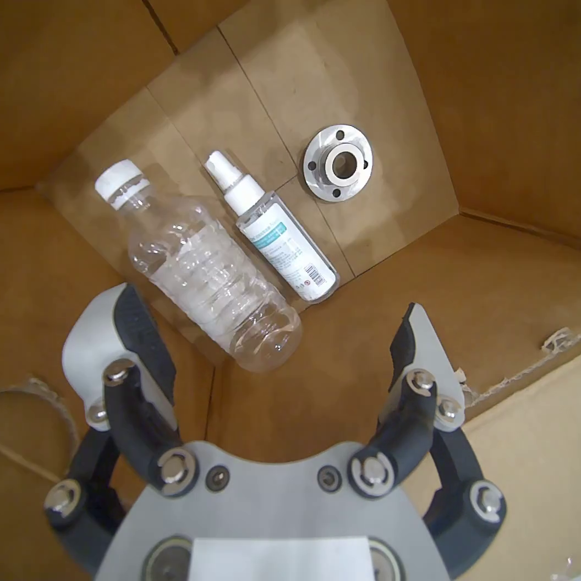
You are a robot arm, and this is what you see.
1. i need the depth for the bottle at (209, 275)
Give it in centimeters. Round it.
20
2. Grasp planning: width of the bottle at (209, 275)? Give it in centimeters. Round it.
7
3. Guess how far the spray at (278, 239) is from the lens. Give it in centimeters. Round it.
20
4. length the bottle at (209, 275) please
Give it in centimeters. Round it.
19
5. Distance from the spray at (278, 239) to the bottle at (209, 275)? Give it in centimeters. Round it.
6
